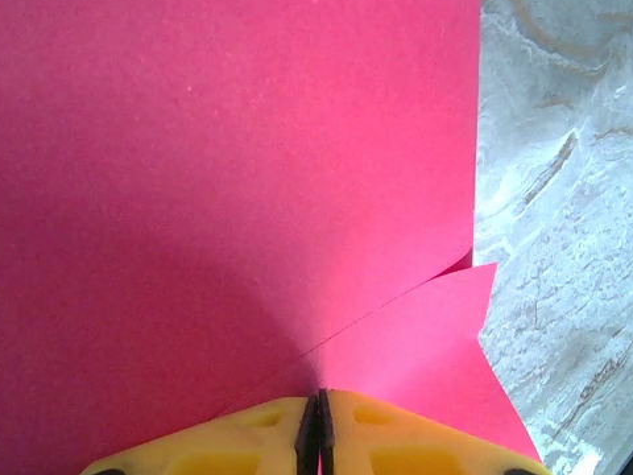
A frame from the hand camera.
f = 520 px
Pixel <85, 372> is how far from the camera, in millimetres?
62 mm
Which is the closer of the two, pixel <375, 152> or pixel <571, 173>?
pixel <375, 152>
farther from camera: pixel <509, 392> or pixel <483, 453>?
pixel <509, 392>
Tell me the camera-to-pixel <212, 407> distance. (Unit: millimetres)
78 mm
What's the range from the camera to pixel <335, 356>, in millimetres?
92 mm
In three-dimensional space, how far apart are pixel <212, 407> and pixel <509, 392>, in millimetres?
107 mm
